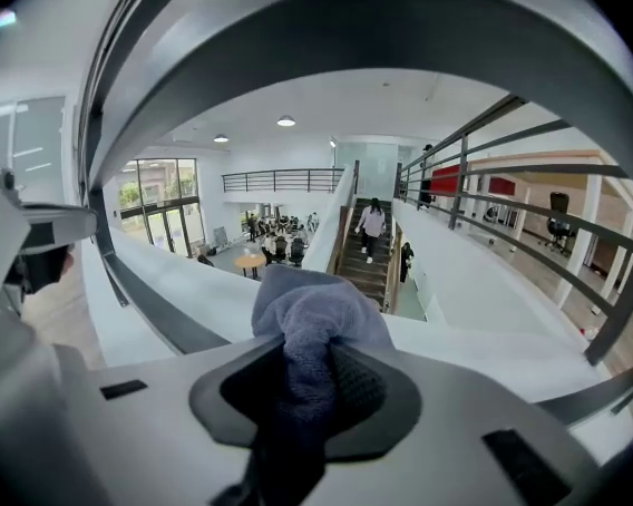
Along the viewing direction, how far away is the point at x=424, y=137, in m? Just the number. 4.52
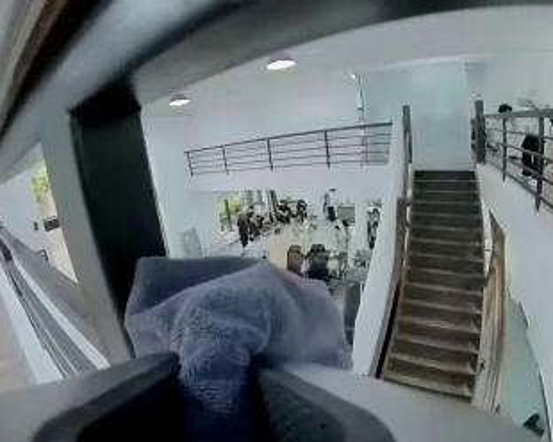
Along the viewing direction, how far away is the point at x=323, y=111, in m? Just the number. 6.74
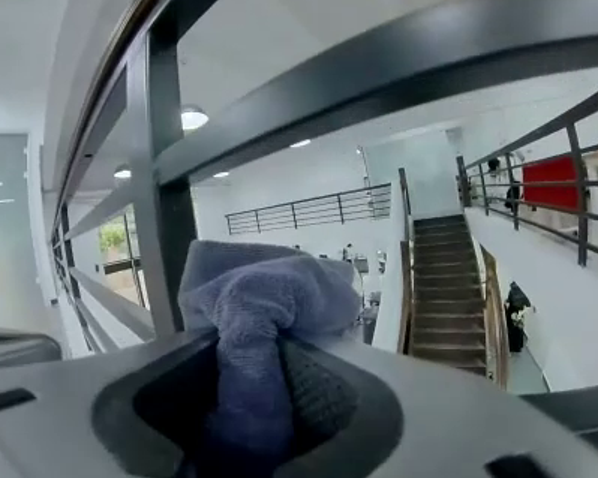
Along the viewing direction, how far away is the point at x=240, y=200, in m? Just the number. 8.84
